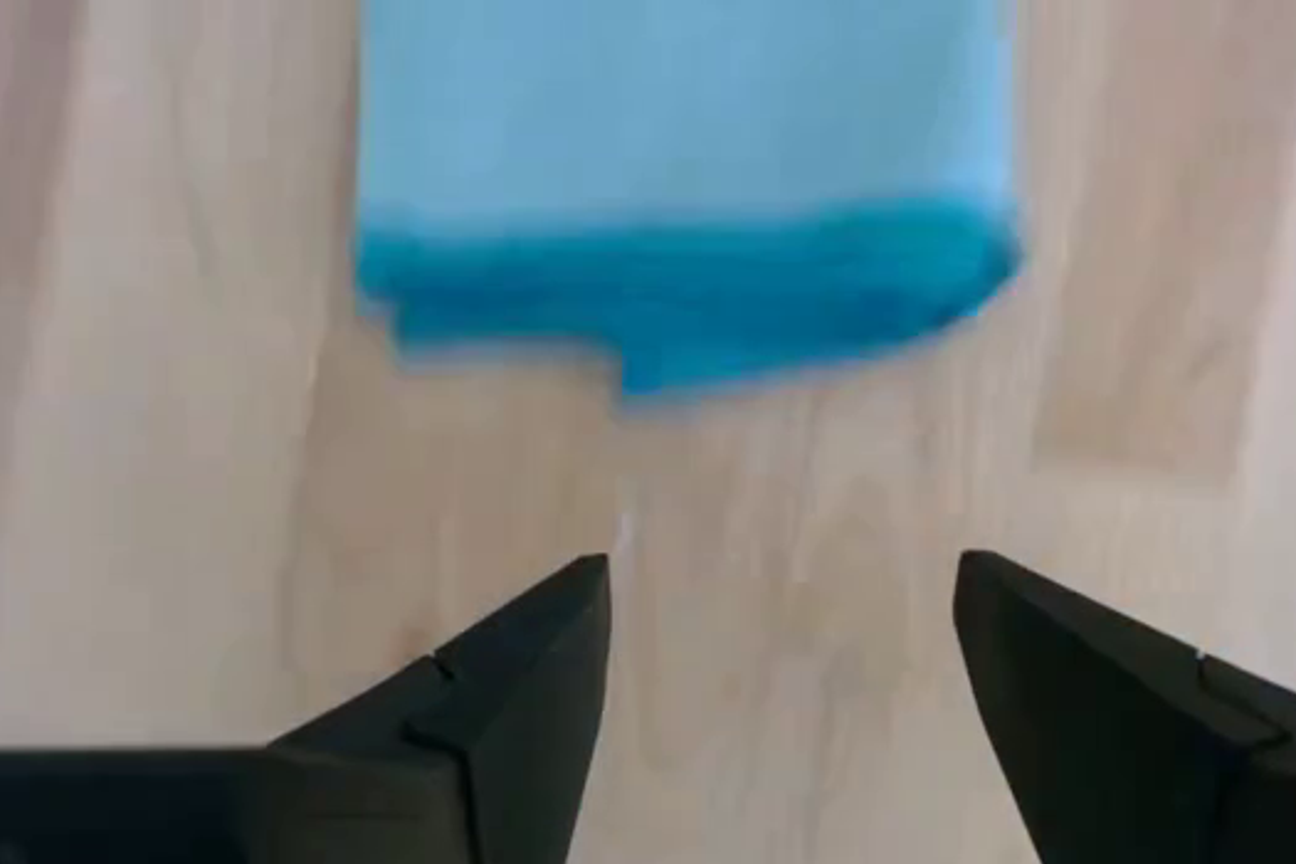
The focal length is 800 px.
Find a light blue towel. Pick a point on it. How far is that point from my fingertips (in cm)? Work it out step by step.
Where the fingertips would meet: pixel (781, 584), depth ≈ 10.9 cm
Light blue towel: pixel (687, 183), depth ≈ 15.0 cm
Ahead = object depth - fingertip depth = 15.0 - 10.9 = 4.1 cm
Right of the fingertips ≈ -1.4 cm
Down from the fingertips ≈ -6.8 cm
Total distance = √(ahead² + right² + down²) = √(4.1² + (-1.4)² + (-6.8)²) = 8.1 cm
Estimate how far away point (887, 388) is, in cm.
16.0
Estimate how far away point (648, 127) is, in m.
0.150
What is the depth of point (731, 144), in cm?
15.2
